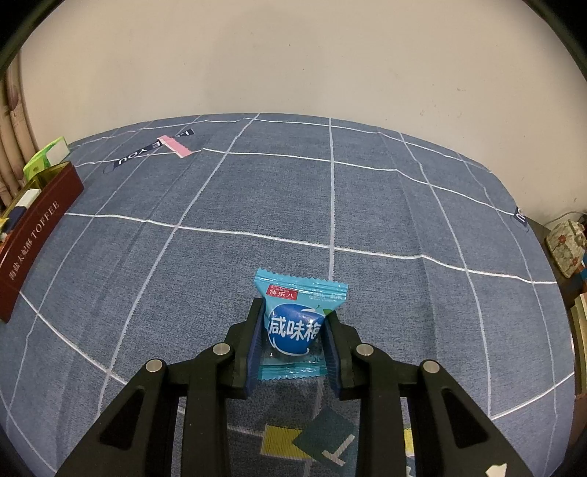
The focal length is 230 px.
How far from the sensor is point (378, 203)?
0.650 ft

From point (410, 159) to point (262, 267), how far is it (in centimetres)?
26.2

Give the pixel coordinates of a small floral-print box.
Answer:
(567, 246)

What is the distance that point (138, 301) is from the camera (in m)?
0.126

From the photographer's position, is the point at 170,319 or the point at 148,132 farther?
the point at 148,132

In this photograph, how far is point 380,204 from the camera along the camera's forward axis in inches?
7.77

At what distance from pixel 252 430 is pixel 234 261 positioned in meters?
0.107

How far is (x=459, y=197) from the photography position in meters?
0.221

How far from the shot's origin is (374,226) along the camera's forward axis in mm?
178

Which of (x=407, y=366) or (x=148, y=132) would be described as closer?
(x=407, y=366)

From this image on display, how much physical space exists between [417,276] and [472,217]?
14.1 cm

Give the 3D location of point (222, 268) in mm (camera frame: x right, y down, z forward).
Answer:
(-47, 12, 147)

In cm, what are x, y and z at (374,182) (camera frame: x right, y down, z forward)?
(8.6, -7.1, 22.0)

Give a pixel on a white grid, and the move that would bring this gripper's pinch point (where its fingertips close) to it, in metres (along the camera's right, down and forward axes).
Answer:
(367,206), offset (0.067, -0.076, 0.065)

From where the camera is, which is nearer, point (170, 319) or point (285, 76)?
point (170, 319)

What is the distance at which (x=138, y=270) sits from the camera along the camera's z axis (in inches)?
5.57

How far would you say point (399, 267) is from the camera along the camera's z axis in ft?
0.501

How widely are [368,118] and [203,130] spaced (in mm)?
280

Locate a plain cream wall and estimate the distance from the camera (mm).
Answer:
(294, 55), 273 mm

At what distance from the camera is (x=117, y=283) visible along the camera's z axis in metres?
0.133
